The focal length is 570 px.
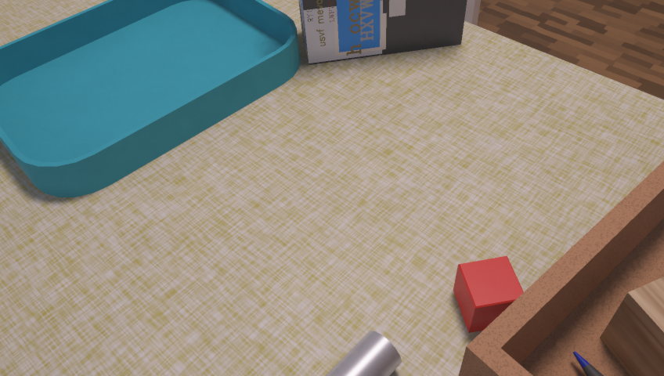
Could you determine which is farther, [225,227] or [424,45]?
[424,45]

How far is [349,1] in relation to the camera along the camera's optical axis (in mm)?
520

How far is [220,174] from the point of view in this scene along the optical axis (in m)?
0.471

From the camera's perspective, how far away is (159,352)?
36.7 cm

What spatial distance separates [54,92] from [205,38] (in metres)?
0.159

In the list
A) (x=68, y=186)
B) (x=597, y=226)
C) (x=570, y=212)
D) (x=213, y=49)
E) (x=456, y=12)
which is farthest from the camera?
(x=213, y=49)

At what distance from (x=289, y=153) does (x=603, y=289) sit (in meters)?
0.259

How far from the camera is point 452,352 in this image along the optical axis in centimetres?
35.6

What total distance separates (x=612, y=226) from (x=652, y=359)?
7.6 cm

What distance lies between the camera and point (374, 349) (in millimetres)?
332

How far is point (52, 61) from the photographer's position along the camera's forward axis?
589 millimetres

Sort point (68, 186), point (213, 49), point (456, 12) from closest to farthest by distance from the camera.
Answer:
1. point (68, 186)
2. point (456, 12)
3. point (213, 49)

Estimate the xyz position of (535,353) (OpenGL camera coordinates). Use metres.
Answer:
(0.125, -0.102, -0.350)

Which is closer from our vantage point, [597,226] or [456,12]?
[597,226]

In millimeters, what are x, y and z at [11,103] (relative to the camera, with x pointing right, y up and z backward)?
(-307, 81, -545)

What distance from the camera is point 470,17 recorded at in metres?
1.561

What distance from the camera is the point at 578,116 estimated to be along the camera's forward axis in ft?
1.624

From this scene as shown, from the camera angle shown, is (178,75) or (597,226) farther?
(178,75)

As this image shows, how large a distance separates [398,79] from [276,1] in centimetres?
20.0

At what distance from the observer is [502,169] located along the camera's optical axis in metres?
0.458

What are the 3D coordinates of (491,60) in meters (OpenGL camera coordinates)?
(0.155, 0.124, -0.555)

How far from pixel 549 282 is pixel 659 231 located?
160 millimetres

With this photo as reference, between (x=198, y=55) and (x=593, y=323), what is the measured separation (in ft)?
1.429
